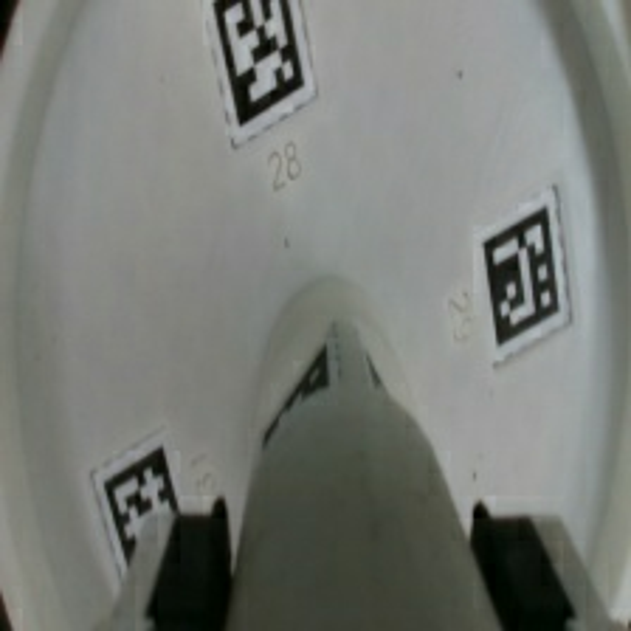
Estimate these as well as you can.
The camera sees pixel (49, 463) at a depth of 0.134 m.
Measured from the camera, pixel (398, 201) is 0.130 m away.
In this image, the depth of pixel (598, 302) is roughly 0.136 m.
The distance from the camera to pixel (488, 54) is 0.125 m.
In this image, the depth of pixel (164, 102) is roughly 0.123 m.
